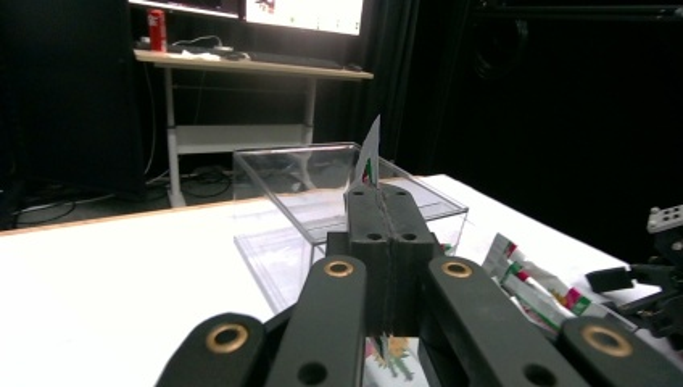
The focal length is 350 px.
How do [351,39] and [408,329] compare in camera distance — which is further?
[351,39]

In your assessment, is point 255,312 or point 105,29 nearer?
point 255,312

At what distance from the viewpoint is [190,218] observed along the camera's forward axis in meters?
0.441

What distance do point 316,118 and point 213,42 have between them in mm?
779

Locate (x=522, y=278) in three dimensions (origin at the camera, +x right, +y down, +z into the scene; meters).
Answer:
(0.126, 0.059, 0.243)

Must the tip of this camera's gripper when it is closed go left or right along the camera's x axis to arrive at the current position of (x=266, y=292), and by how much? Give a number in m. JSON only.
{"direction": "left", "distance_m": 0.079}

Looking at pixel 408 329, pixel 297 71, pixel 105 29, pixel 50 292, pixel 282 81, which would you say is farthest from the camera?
pixel 282 81

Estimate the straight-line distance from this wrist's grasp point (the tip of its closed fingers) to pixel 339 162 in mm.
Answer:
314

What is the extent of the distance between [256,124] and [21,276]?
1.774 meters

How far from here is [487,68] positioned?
1445 millimetres

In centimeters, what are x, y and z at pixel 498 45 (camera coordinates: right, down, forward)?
(63.4, -59.8, 140.6)

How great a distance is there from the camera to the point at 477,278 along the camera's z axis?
0.069 m

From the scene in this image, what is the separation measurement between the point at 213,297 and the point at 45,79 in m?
1.512

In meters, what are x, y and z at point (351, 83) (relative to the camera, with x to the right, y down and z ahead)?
(0.068, -0.736, 2.324)

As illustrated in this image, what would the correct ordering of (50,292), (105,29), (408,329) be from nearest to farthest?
(408,329) < (50,292) < (105,29)

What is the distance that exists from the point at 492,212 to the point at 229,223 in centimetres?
42.2

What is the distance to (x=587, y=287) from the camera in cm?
41.7

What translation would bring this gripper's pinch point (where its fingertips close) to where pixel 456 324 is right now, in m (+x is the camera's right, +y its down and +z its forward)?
(0.010, 0.015, -0.055)

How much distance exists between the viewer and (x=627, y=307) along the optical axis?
1.039 ft

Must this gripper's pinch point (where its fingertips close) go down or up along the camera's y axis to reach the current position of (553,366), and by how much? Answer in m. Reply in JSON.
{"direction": "down", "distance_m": 0.016}

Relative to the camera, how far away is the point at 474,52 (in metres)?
1.480

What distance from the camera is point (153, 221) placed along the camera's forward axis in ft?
1.391

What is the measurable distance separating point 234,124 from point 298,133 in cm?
36.6

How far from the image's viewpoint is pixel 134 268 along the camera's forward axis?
1.127 ft

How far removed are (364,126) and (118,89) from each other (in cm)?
152.9

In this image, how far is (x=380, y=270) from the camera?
81 mm

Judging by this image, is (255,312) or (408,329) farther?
(255,312)
